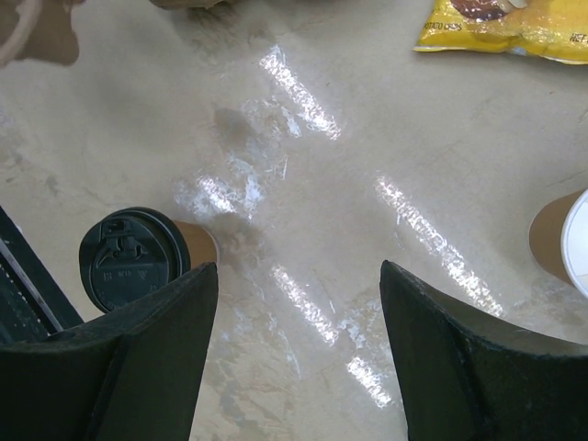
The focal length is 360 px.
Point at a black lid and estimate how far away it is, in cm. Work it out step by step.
Location: (133, 252)
Edge pixels: (81, 278), (177, 230)
Span in pixels = √((177 - 81)² + (278 - 230)²) = 107 px
Actual span ≈ 8.4 cm
Depth = focal length × actual span / span in pixels = 360 × 8.4 / 107 = 28.3 cm
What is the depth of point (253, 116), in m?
0.349
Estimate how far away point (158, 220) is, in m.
0.269
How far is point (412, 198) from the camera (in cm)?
31.8
